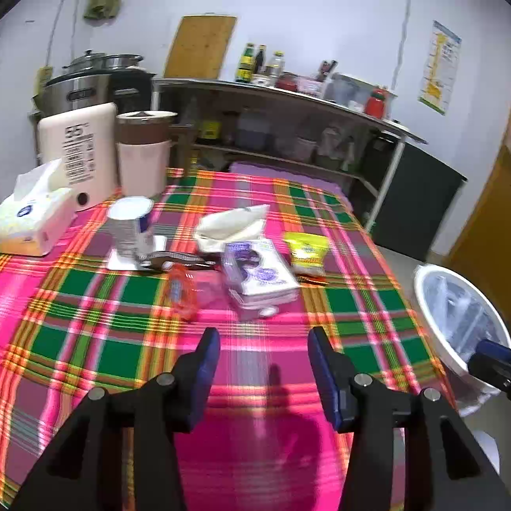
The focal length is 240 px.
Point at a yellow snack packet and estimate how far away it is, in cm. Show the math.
Position in the image: (304, 251)
Opposite edges: (301, 276), (308, 233)
Size in the image = sqrt((308 - 301)^2 + (276 - 233)^2) = 44 px
Real size: about 4.9 cm
Depth = focal length * real size / size in the image = 240 * 4.9 / 44 = 26.7 cm
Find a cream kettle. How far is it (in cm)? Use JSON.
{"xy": [79, 149], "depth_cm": 23.6}
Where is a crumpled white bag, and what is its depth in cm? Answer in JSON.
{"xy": [232, 227], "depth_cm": 25.7}
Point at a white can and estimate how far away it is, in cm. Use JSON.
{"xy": [130, 227], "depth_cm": 20.3}
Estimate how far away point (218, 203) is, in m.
0.364
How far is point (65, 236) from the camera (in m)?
0.238
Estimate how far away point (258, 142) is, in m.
1.067
